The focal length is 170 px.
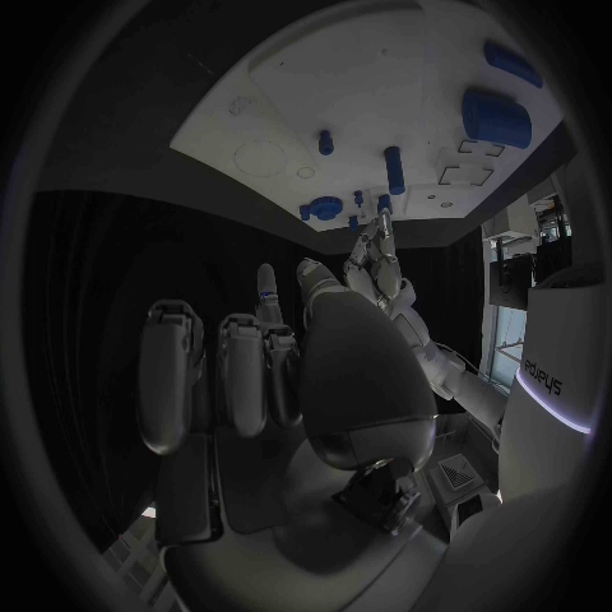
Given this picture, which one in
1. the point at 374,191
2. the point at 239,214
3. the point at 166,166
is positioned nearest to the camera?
the point at 166,166

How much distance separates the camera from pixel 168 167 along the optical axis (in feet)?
0.480

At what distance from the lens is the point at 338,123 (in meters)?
0.110

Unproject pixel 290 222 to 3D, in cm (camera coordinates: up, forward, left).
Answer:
(16.0, 39.6, 2.9)

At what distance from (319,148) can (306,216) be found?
17.8 centimetres

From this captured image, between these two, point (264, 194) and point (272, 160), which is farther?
point (264, 194)

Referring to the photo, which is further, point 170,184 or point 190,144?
point 170,184

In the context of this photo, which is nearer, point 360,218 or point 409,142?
point 409,142

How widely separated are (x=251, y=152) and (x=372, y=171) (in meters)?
0.142

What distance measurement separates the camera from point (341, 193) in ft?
0.838

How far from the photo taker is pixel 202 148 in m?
0.132

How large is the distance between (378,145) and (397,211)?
204 mm

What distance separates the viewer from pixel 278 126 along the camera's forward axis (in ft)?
0.413

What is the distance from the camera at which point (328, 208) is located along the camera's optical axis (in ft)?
0.914

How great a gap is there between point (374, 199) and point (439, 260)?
1239 mm

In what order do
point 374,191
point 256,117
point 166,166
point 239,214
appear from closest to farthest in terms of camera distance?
point 256,117 → point 166,166 → point 374,191 → point 239,214

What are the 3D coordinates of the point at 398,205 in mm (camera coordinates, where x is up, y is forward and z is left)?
(149, 272, -181)

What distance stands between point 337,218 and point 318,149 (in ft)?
0.770

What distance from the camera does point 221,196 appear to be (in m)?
0.243

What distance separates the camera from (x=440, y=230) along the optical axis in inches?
15.53

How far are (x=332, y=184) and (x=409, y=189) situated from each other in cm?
12.7

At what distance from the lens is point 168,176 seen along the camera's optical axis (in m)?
0.162

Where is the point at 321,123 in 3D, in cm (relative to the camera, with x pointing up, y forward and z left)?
(12.1, 11.1, -1.6)
